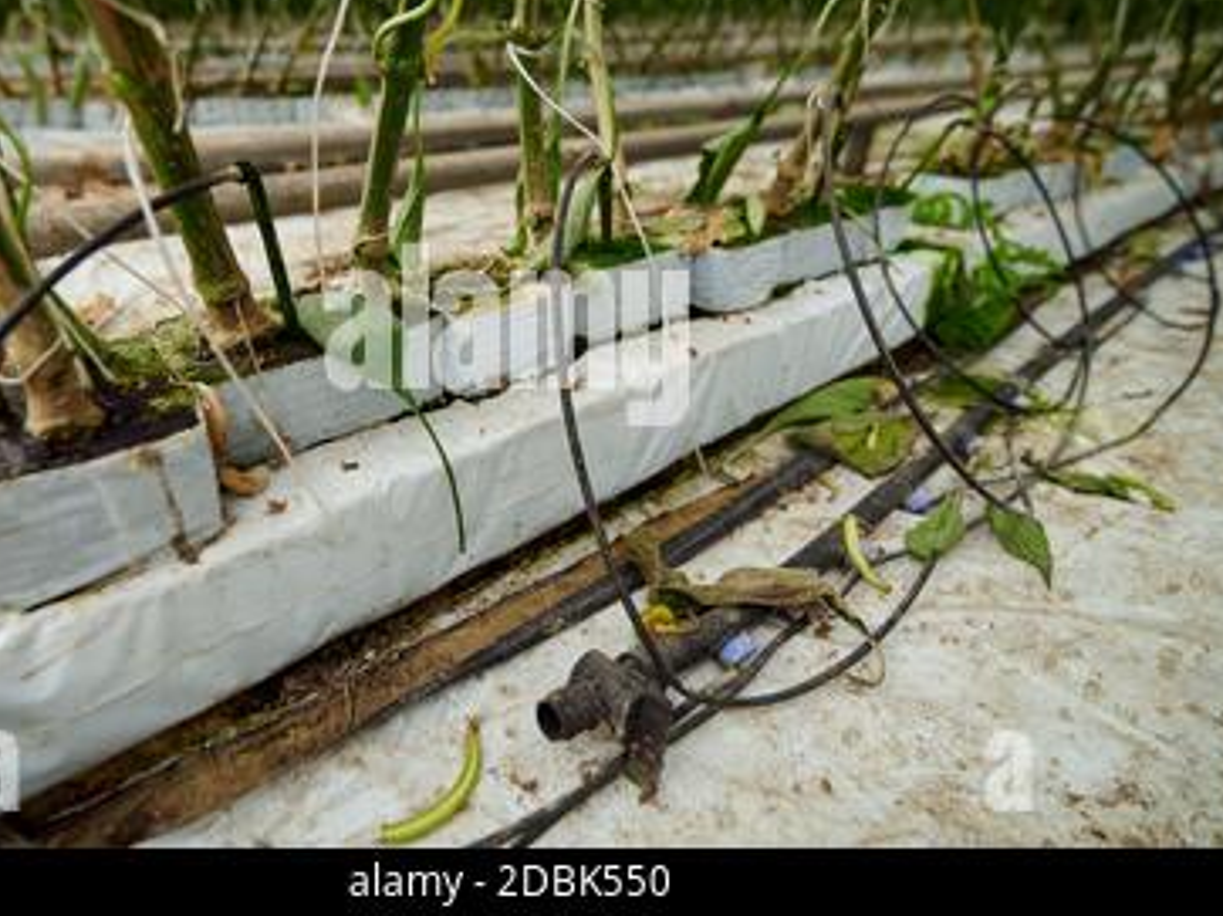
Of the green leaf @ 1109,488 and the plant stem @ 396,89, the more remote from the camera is the green leaf.
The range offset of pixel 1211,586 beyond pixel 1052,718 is 3.3 inches.
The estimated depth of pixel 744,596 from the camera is 16.8 inches.
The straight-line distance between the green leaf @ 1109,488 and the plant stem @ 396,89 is 20.0 inches.
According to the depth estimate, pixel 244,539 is 13.6 inches from the camera.
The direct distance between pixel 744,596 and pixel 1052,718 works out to 5.8 inches.
